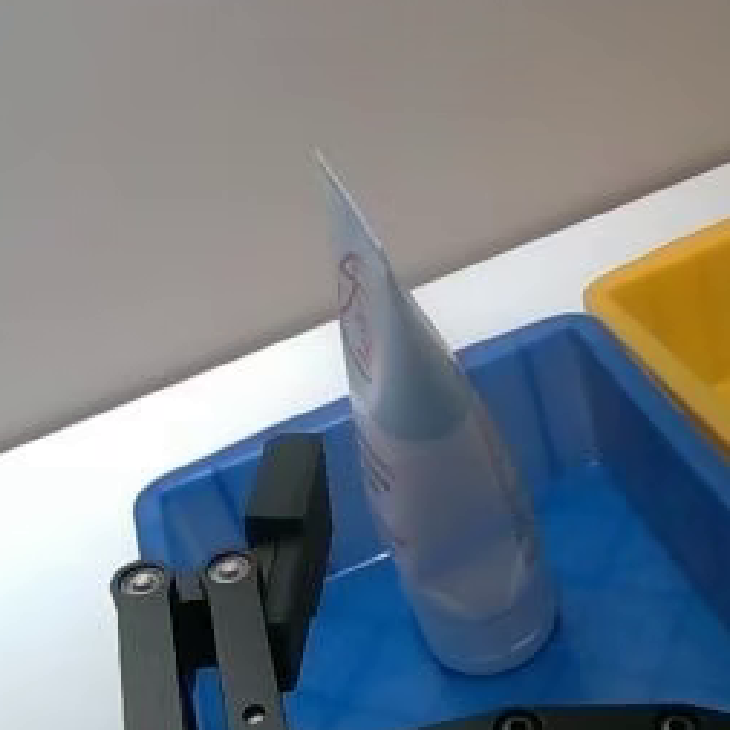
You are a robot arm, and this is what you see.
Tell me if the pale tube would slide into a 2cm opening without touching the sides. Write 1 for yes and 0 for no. 0
